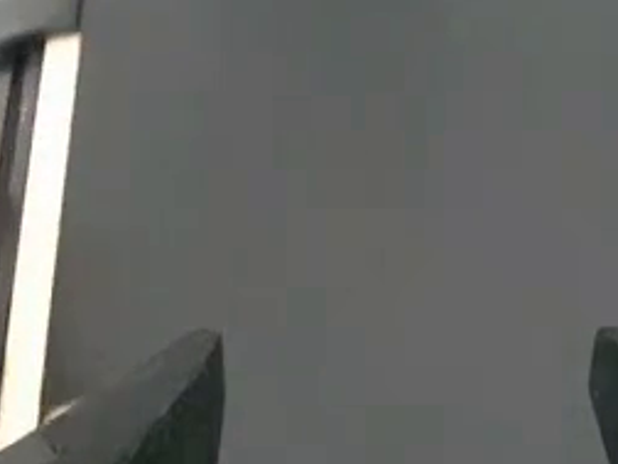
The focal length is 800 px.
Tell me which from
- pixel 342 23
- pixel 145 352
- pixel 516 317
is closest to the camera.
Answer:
pixel 516 317

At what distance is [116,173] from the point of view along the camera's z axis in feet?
0.899

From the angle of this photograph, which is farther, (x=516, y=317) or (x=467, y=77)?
(x=467, y=77)

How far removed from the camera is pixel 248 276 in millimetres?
243

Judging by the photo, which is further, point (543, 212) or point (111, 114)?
point (111, 114)

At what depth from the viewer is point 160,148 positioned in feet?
0.895

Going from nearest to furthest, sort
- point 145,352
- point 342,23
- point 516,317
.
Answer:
point 516,317, point 145,352, point 342,23

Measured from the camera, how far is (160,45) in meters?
0.292

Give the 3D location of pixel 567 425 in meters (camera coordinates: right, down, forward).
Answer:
(0.066, 0.049, 0.199)

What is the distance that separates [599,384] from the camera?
10.2cm

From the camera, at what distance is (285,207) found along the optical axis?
9.80 inches

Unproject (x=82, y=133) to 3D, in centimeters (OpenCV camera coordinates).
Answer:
(-8.1, -3.5, 28.6)

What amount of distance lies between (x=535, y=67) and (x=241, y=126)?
9.7 cm

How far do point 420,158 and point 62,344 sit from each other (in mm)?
127

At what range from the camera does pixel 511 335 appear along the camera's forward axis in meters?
0.212

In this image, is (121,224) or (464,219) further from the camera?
(121,224)

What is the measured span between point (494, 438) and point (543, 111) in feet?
0.322

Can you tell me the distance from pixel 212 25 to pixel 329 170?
0.080m

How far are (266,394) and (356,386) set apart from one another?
27mm

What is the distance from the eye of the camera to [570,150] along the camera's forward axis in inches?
9.01

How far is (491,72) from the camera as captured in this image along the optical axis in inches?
9.74

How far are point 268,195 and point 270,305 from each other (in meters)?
0.037

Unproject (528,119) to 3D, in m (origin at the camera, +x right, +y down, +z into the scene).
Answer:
(0.066, -0.034, 0.237)
